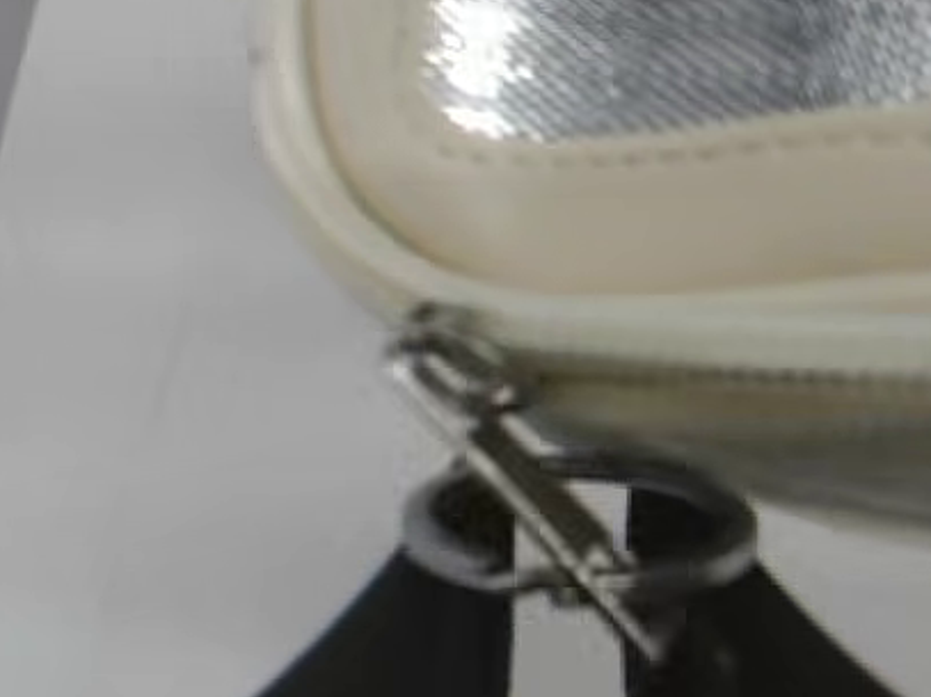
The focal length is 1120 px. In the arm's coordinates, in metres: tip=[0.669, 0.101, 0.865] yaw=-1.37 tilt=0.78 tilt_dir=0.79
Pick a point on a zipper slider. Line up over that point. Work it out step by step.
Zipper slider: at (454, 369)
Spot straight below the gripper: (831, 543)
Gap right in the image ≈ 0.008 m, after correcting for the viewing angle (in raw pixels, the point is left of the landing spot)
Gap up in the image ≈ 0.015 m
Image right, in the arm's axes = (cos(yaw), sin(yaw)) = (cos(-1.37), sin(-1.37)) = (0.199, -0.980)
Image up, in the arm's axes = (-sin(yaw), cos(yaw)) = (0.980, 0.199)
Move = gap right × image right + gap up × image up = 0.008 × (0.199, -0.980) + 0.015 × (0.980, 0.199) = (0.016, -0.005) m
Target = tip + move = (0.669, 0.101) + (0.016, -0.005) = (0.685, 0.096) m
Length of the move = √(0.016² + (-0.005)²) = 0.017 m
Lined up before the move (within 0.02 m)? 0.017 < 0.02, so yes
